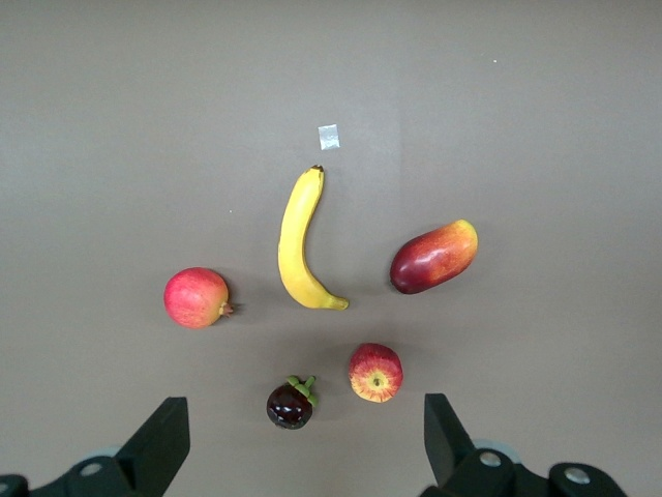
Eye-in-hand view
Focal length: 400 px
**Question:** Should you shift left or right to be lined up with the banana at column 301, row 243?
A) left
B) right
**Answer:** A)

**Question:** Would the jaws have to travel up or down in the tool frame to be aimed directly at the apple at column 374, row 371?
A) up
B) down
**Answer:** B)

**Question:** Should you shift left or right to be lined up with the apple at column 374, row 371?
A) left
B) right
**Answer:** B)

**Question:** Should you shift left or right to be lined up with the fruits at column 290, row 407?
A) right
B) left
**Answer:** B)

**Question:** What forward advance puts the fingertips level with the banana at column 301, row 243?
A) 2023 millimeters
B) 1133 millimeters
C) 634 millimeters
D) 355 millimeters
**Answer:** D)

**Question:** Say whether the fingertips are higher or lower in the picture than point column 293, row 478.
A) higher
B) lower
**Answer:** A)

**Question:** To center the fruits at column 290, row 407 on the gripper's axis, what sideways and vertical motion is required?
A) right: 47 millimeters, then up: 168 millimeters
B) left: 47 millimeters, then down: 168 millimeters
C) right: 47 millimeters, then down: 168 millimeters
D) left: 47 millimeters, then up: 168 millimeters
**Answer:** B)

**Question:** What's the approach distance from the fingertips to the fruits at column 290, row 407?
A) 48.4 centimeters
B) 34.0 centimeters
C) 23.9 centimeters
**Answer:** B)

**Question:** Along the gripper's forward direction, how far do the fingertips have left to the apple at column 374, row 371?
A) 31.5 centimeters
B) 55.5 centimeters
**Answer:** A)

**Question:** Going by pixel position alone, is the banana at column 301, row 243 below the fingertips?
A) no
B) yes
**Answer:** A)

